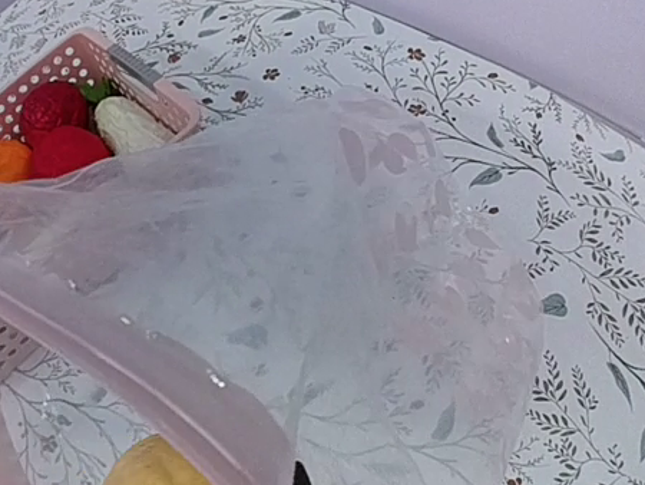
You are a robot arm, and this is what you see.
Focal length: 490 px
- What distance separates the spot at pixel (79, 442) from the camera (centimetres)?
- 31.4 centimetres from the camera.
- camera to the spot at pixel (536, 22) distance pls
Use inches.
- 15.6 inches, roughly.
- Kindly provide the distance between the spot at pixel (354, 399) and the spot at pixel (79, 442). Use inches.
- Around 8.2 inches.
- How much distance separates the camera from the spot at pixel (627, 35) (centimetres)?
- Looks like 34.4 centimetres.
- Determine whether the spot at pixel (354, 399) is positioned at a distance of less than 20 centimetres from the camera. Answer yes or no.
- No
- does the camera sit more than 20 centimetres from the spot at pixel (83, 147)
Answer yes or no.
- Yes
